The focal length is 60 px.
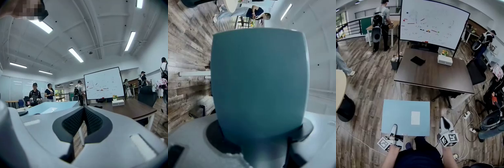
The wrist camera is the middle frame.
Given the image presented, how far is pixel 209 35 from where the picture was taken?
1.159 metres

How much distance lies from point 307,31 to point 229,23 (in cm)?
402.2

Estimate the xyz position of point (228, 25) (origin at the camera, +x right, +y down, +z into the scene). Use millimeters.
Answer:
(-1206, -2763, 2148)

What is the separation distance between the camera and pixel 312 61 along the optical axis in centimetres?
195.7

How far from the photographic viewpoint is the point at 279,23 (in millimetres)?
3448

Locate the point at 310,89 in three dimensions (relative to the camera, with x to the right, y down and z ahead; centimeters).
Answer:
(259.7, 31.1, 210.9)

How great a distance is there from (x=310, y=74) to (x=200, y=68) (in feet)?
12.758

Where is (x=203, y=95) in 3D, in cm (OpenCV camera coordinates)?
(-117.0, 29.2, 132.7)

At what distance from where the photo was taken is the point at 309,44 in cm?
191.7

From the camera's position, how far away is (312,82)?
200.7 centimetres

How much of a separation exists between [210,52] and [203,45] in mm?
320

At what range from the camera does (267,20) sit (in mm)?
3376

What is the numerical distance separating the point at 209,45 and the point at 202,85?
1.020 m

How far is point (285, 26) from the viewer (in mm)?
3141

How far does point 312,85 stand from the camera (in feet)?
6.578

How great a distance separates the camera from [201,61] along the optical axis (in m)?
1.142
